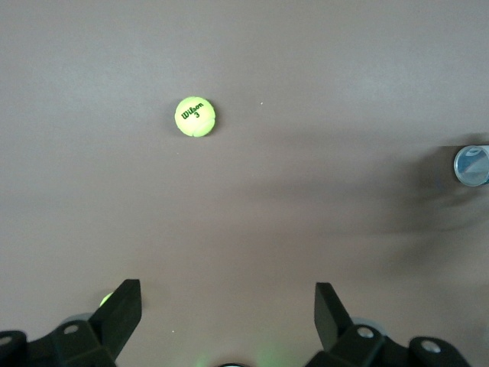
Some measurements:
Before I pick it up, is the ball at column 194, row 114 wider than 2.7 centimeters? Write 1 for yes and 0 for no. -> 1
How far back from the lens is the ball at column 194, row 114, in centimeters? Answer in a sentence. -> Looking through the camera, the ball at column 194, row 114 is about 49 centimeters away.
